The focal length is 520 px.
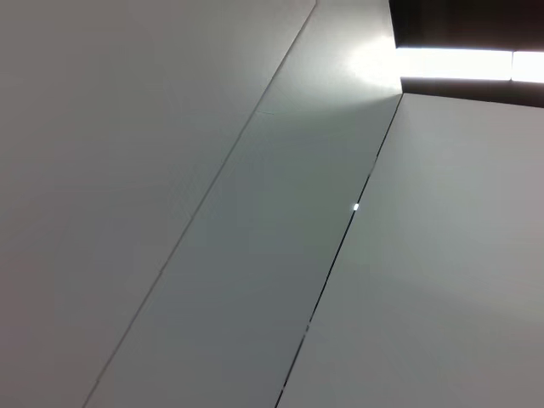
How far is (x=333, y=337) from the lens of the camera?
85.2 cm

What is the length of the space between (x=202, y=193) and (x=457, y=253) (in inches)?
19.14

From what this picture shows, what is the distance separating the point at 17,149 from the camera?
1.208 ft

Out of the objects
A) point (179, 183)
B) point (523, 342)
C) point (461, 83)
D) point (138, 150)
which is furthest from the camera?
point (461, 83)

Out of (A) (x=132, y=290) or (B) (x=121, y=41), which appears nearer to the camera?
(B) (x=121, y=41)

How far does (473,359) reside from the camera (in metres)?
0.758

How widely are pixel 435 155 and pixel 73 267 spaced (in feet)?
2.384

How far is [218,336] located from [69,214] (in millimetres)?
288

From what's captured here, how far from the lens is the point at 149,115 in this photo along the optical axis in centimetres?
46.6

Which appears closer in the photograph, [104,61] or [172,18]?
[104,61]

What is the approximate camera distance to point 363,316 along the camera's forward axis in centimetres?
85.1

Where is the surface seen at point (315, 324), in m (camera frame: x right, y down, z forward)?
(0.084, 0.200, 0.877)

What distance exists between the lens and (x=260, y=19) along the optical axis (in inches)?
23.01

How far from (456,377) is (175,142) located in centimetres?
53.8

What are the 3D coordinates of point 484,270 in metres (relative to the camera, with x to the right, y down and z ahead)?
(0.342, 0.101, 0.817)

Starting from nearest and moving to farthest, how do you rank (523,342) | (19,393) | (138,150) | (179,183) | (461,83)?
1. (19,393)
2. (138,150)
3. (179,183)
4. (523,342)
5. (461,83)

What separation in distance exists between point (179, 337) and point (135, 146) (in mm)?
227

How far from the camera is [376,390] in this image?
783mm

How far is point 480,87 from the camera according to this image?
8.304ft

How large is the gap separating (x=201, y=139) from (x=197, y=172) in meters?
0.035

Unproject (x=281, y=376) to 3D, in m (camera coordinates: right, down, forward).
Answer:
(0.025, 0.270, 0.823)

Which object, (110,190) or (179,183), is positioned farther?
(179,183)

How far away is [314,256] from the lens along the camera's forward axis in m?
0.845
